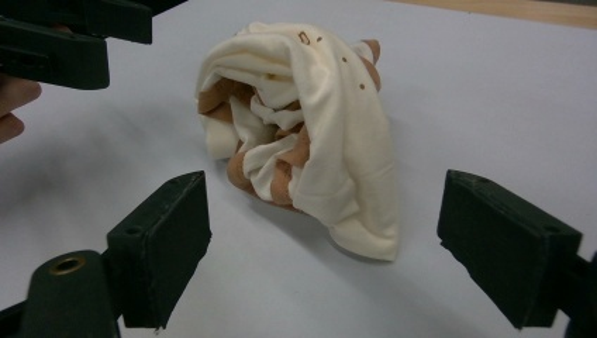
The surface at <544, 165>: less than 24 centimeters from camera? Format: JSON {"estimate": true}
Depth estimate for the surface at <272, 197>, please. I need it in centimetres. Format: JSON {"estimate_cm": 15.8}
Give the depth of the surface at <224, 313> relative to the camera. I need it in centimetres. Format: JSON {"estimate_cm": 14.0}
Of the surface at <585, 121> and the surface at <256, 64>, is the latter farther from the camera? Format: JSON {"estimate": false}
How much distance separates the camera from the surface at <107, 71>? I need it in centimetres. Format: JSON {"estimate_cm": 14.6}
